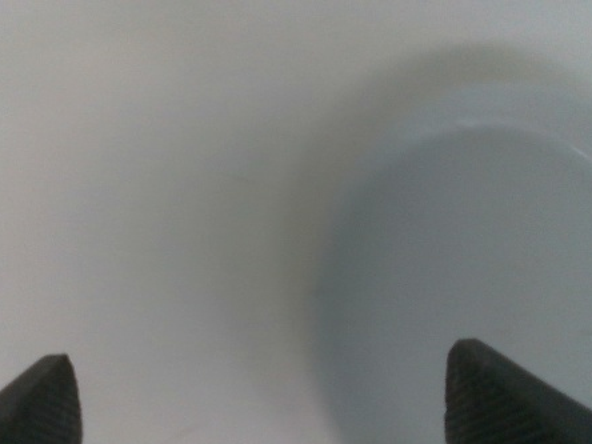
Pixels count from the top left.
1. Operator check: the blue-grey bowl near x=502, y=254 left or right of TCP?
Right, judging by the image.
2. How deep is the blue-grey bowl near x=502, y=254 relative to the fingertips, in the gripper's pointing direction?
4.6in.
